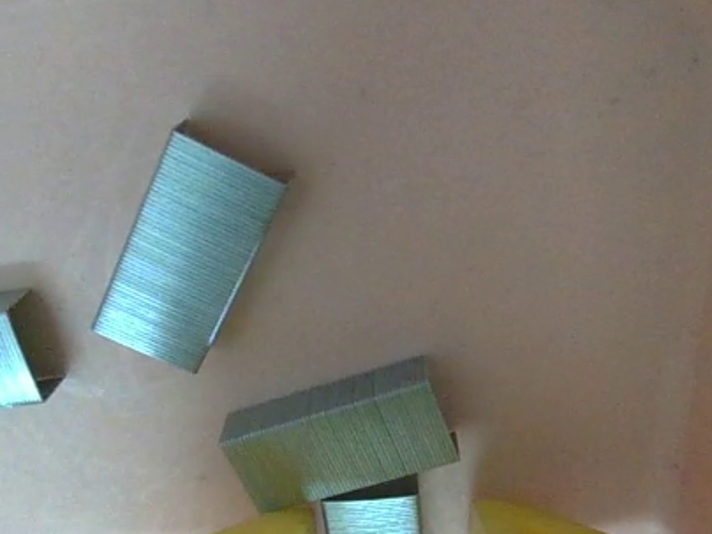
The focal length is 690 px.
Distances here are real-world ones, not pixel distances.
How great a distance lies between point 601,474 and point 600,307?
0.99 inches

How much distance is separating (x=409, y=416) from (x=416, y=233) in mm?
23

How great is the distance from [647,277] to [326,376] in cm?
4.0

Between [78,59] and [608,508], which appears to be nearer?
[78,59]

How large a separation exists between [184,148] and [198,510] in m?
0.052

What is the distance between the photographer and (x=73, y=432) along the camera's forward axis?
0.294 ft

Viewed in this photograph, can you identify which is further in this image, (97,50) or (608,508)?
(608,508)

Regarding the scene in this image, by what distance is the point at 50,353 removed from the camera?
0.278ft

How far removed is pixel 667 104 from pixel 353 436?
5.2 cm

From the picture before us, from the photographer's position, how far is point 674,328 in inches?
3.15

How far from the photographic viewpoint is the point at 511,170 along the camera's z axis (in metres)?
0.074

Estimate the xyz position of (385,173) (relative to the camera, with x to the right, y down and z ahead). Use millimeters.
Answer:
(3, -10, 75)

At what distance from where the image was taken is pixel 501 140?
7.3 centimetres

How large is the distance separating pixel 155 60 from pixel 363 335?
38 mm

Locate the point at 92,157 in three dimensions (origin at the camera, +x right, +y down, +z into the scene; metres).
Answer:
(-0.028, -0.012, 0.075)

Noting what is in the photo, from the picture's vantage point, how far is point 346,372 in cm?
8.5

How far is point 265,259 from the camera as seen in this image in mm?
79

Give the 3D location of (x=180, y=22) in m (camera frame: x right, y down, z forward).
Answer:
(-0.017, -0.024, 0.069)

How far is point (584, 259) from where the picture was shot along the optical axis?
7.8 centimetres

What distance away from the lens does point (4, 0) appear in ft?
0.226
